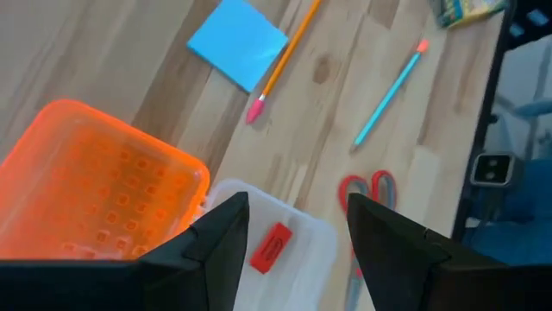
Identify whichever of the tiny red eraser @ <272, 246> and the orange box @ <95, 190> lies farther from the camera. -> The tiny red eraser.
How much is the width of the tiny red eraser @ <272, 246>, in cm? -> 2.2 centimeters.
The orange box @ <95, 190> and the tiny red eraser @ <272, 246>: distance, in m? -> 0.167 meters.
